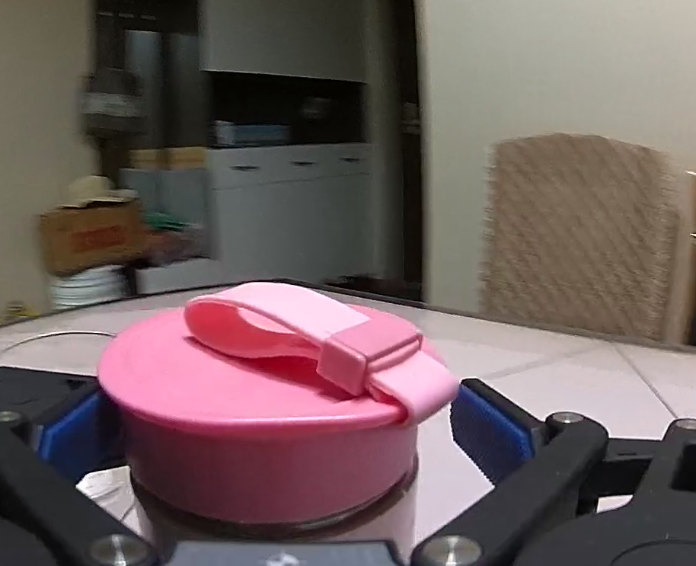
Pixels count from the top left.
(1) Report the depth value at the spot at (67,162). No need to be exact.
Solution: Around 2.10m
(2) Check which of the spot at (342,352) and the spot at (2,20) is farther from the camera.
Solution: The spot at (2,20)
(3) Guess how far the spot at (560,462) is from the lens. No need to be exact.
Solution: Around 0.08m
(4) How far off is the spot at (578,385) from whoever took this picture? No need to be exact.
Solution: Around 0.45m
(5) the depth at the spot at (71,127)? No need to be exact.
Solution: Around 2.09m
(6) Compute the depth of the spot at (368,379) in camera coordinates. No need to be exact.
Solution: Around 0.11m
